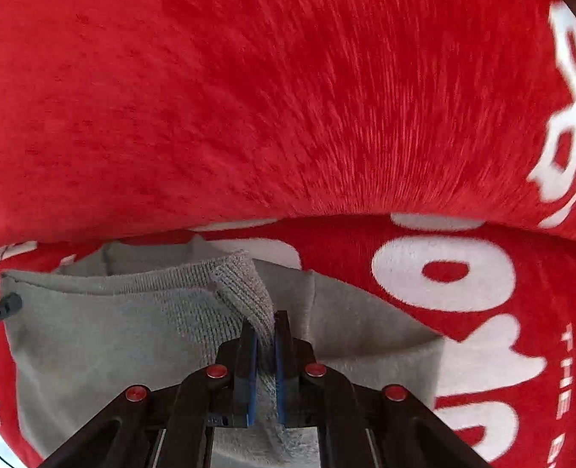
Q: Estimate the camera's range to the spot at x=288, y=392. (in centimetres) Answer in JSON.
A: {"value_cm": 7.0}
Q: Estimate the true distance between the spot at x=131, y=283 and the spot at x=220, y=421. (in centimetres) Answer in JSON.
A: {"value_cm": 10.7}
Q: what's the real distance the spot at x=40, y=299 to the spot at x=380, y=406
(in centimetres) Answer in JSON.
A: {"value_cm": 24.1}
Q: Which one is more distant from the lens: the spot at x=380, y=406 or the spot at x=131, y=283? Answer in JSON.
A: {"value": "spot at x=131, y=283"}
